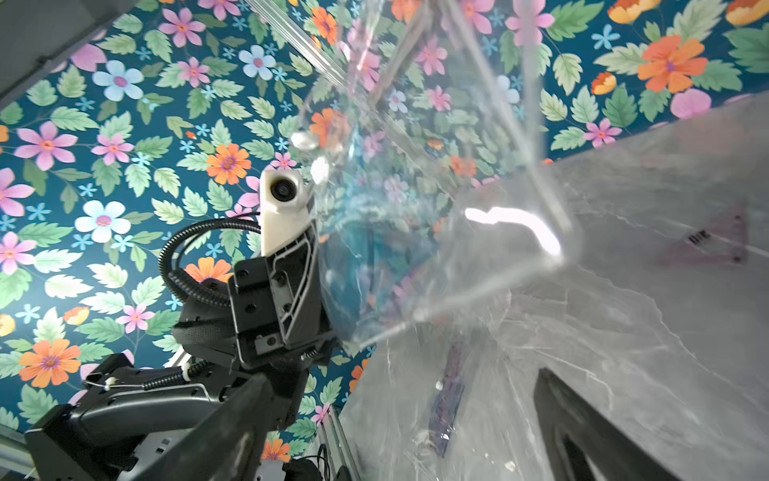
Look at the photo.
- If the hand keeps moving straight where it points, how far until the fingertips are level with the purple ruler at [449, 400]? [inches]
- 8.8 in
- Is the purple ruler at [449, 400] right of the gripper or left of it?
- right
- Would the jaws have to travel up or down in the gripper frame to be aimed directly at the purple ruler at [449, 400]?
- down
